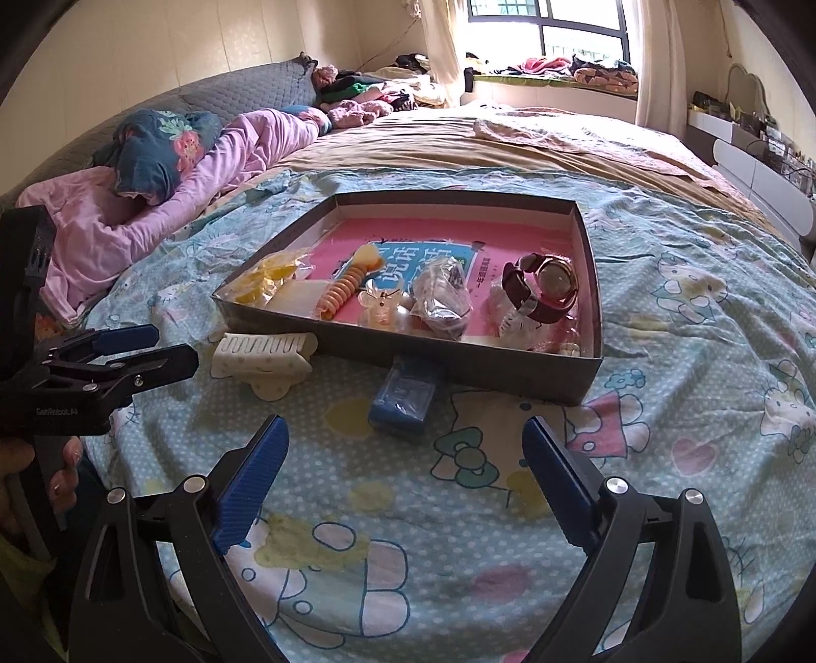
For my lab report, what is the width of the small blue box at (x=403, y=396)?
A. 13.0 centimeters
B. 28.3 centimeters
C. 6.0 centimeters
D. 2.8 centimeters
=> D.
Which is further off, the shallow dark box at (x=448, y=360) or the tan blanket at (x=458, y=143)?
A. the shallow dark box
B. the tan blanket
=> B.
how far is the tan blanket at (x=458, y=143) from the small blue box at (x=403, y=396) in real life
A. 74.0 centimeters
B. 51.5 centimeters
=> A.
